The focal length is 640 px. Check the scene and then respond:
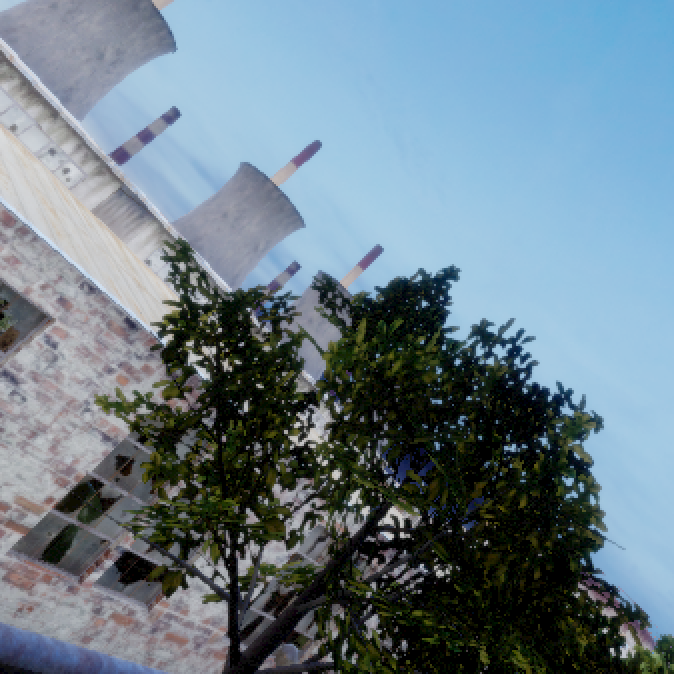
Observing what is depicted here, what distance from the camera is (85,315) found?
10629 millimetres

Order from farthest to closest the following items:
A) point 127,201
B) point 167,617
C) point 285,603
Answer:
point 127,201 → point 285,603 → point 167,617

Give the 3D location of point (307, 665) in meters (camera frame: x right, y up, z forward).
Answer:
(-0.24, -3.73, 8.49)

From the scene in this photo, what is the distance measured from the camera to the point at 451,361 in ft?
25.7

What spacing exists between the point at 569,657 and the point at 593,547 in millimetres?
1209

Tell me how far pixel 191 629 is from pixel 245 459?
7.78 m

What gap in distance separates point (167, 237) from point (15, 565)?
25.6m

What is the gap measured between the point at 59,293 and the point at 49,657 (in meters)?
4.96

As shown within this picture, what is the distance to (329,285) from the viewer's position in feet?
27.2

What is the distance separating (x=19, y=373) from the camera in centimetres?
1050

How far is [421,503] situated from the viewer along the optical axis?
6.85m

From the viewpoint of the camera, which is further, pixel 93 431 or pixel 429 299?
pixel 93 431

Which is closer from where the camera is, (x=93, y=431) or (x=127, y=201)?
(x=93, y=431)

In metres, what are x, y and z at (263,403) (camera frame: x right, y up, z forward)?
(-0.81, -0.70, 8.08)

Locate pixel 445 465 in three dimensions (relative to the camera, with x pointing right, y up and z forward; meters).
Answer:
(1.19, -1.29, 6.98)

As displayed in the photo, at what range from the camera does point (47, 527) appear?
1352 cm

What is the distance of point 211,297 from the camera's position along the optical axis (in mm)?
7077

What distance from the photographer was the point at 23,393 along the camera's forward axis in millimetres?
10706

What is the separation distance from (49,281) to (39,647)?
16.2ft

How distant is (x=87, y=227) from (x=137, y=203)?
2436 cm

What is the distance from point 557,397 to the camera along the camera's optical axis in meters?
9.64

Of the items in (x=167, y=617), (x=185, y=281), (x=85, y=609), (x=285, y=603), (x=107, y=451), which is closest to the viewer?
(x=185, y=281)

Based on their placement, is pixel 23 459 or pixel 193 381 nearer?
pixel 23 459
